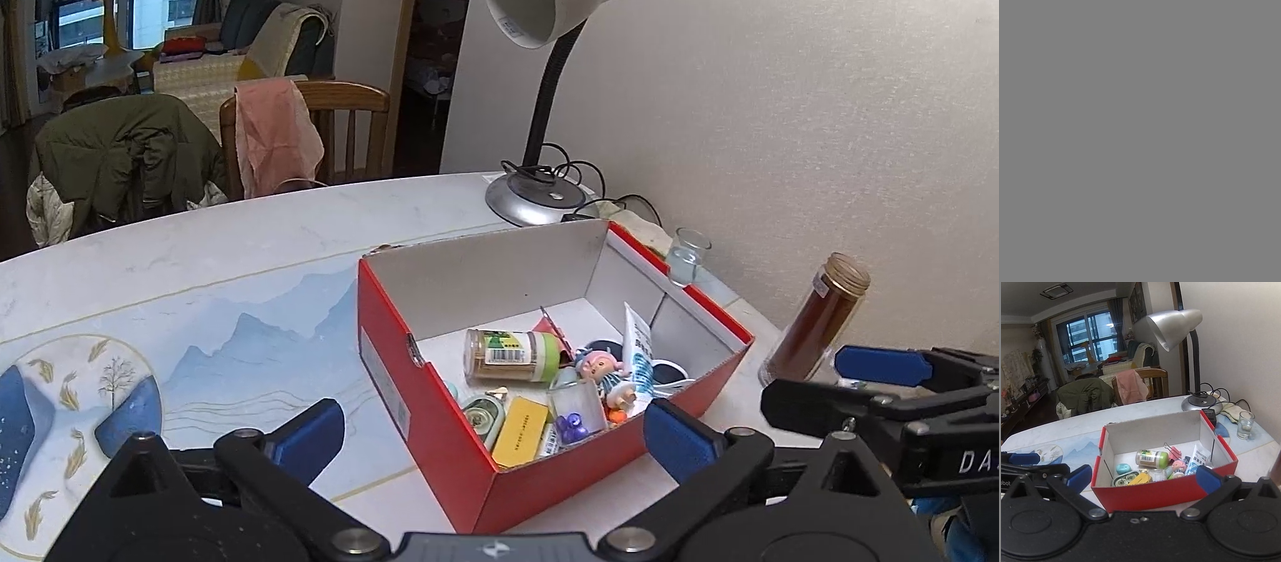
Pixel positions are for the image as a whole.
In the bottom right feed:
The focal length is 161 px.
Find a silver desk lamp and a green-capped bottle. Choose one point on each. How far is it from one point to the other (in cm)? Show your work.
Silver desk lamp: pixel (1201, 402), depth ≈ 62.3 cm
Green-capped bottle: pixel (1151, 458), depth ≈ 39.7 cm
Offset across the image ≈ 28.0 cm
Depth offset = 62.3 − 39.7 = 22.6 cm
Straight-line distance = √(offset across the image² + depth offset²) = √(28.0² + 22.6²) = 36.0 cm
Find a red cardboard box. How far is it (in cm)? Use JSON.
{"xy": [1148, 495], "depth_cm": 28.2}
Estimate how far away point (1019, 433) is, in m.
0.730
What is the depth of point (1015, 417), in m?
2.414
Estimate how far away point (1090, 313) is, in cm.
367.0
